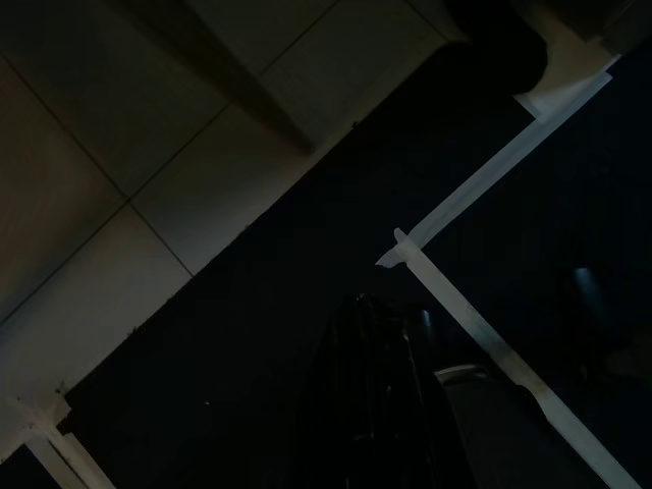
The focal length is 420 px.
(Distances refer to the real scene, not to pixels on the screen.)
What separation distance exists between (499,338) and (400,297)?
13.7cm

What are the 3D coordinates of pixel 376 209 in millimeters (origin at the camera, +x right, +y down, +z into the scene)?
(64, -47, 570)

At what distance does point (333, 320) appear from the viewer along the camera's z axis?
94 millimetres

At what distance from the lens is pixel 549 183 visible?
0.550 m

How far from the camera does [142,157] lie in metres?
0.604

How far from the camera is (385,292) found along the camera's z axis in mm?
561

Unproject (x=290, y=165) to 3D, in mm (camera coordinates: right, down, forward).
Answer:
(-55, -109, 582)

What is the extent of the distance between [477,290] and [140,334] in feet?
1.547

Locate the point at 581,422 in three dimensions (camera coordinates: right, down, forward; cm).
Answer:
(31.8, 22.6, 52.1)

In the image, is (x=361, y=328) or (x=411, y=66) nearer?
(x=361, y=328)

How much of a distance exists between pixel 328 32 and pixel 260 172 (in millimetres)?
224

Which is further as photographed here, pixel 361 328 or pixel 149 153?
pixel 149 153

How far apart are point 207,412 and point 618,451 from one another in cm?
53.3

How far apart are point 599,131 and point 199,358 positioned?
62.3 centimetres

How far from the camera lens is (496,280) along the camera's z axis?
1.798ft

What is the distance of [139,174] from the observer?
1.981 ft

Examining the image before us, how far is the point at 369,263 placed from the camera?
56.6 cm

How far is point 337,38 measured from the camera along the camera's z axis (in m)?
0.588

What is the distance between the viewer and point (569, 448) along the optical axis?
524 millimetres

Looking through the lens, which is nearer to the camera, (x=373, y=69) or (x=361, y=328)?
(x=361, y=328)

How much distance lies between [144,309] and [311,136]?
13.48 inches
